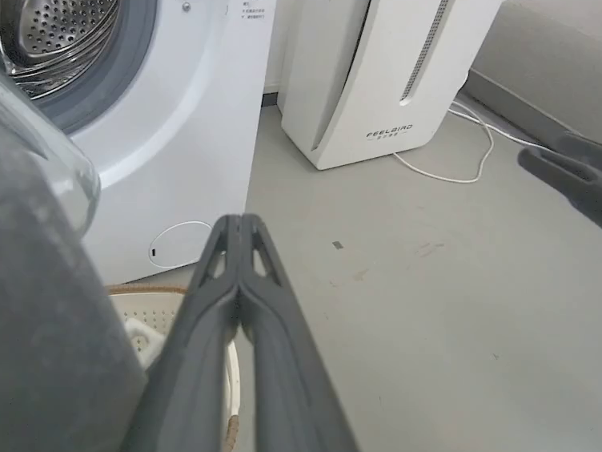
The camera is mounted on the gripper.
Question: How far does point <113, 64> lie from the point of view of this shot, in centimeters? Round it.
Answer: 40 cm.

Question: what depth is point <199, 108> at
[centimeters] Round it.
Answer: 47 cm.

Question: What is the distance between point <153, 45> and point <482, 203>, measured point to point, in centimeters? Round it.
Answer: 89 cm.

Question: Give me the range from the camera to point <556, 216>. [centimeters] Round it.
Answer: 106 cm.

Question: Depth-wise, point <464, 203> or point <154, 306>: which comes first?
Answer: Point <154, 306>.

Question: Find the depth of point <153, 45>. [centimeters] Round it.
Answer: 40 cm.

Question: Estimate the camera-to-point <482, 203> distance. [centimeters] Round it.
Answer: 104 cm.

